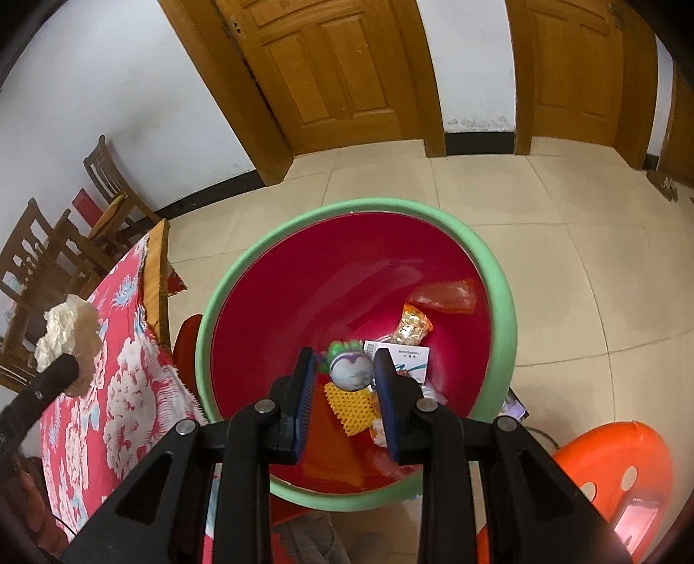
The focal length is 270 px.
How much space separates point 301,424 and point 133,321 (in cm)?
27.1

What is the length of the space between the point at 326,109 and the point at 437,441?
1.52 metres

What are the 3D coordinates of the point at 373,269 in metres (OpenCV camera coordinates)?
(0.031, -0.020, 0.296)

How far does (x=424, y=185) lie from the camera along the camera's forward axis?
1.02 metres

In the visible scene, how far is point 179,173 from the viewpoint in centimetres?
134.6

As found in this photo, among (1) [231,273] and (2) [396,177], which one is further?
(2) [396,177]

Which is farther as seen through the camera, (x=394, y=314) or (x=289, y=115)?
(x=289, y=115)

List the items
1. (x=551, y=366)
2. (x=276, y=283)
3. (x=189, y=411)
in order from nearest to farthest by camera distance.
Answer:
(x=189, y=411) → (x=276, y=283) → (x=551, y=366)

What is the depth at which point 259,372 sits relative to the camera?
265mm

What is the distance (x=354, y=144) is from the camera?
4.458 ft

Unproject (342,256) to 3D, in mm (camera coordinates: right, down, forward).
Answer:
(-3, -33, 279)

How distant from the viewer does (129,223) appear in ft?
5.20

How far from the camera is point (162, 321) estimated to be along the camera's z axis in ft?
0.72

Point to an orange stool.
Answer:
(607, 469)

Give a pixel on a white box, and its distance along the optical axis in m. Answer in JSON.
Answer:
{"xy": [407, 354], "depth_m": 0.339}

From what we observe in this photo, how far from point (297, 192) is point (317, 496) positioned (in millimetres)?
1314

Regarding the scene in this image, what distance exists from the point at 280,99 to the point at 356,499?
1.60 meters

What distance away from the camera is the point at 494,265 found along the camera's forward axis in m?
0.14

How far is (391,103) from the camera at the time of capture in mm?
1096
